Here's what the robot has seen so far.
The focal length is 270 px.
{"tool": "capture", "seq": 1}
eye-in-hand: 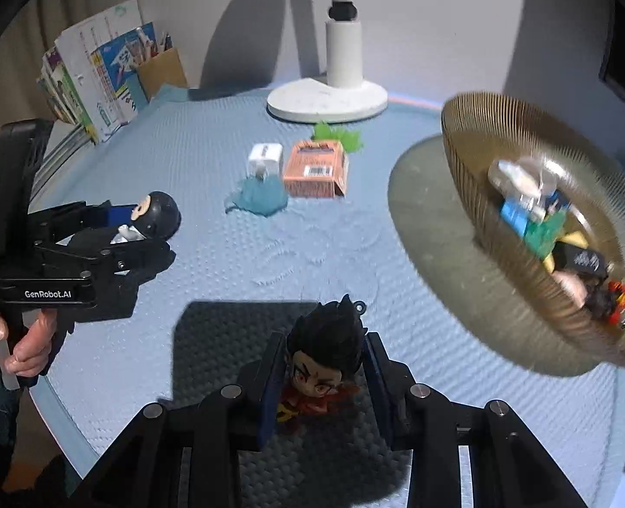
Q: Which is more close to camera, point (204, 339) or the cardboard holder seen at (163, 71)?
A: point (204, 339)
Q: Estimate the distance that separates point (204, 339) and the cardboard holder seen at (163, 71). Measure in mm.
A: 528
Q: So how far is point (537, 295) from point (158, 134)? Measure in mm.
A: 455
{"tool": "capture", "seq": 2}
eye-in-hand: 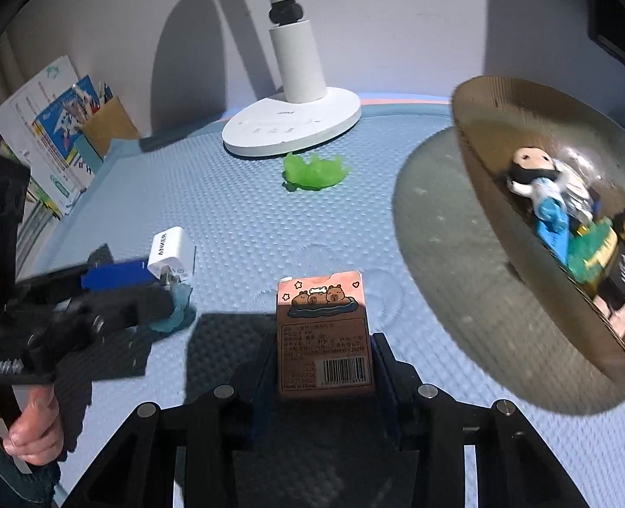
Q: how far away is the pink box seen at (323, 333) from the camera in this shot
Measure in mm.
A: 104
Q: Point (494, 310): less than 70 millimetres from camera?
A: no
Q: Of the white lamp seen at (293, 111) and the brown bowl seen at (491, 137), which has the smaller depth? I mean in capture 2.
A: brown bowl
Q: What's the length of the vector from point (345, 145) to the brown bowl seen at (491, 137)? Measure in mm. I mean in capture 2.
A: 126
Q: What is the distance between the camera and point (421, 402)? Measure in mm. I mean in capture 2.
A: 67
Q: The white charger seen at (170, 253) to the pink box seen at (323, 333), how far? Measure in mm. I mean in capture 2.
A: 115
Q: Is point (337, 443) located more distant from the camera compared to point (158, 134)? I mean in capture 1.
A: no
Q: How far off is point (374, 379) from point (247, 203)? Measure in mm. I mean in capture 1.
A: 155
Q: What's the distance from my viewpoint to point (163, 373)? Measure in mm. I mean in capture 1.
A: 132
